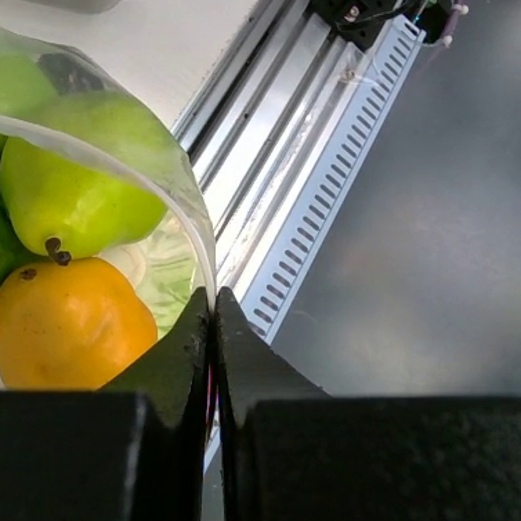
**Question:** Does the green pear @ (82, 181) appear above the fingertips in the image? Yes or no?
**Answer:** Yes

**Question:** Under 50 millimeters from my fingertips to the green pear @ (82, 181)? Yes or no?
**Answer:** No

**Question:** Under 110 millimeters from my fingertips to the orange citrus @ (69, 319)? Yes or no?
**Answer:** Yes

